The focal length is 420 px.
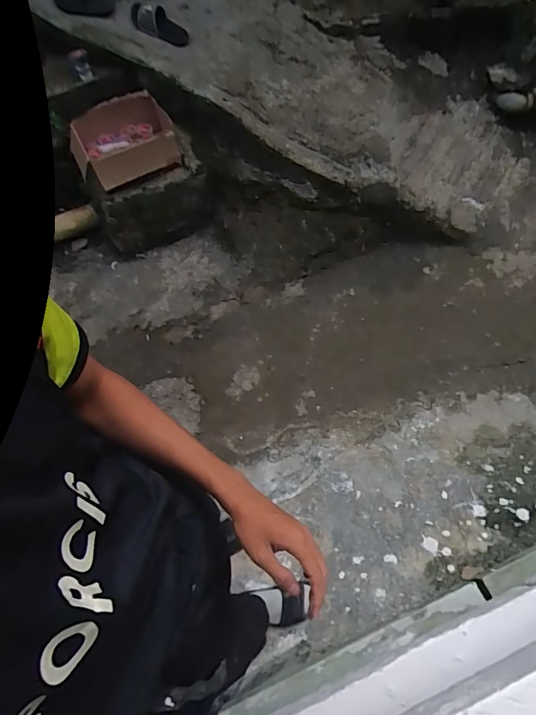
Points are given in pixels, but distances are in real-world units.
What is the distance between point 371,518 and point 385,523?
4.9cm

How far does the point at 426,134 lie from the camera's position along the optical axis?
5.841 ft

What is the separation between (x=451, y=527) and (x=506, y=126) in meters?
1.785

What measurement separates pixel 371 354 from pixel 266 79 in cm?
113.1

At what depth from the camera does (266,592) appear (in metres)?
1.323

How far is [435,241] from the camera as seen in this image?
185.0 centimetres

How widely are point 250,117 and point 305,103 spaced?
256 mm

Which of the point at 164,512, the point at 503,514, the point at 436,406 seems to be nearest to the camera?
the point at 164,512

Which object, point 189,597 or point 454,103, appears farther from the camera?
point 454,103

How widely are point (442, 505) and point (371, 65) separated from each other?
1.712m

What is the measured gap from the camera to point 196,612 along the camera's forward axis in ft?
1.608

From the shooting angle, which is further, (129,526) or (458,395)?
(458,395)

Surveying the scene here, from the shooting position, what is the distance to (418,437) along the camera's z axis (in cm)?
157.3

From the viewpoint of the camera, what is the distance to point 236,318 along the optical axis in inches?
69.43

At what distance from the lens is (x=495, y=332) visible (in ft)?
5.596

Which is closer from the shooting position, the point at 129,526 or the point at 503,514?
the point at 129,526

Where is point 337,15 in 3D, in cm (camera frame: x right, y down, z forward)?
(27.8, -137.0, 170.4)

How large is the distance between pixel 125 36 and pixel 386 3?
991 millimetres

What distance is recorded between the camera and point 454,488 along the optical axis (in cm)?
147.3

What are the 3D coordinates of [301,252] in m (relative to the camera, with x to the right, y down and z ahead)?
(0.143, -0.451, 1.822)

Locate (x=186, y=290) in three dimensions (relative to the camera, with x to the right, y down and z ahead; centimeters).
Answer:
(-34.4, -28.2, 178.1)

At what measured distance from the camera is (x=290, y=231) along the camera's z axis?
1.791 meters

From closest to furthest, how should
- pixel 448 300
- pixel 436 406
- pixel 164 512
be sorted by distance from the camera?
pixel 164 512 < pixel 436 406 < pixel 448 300
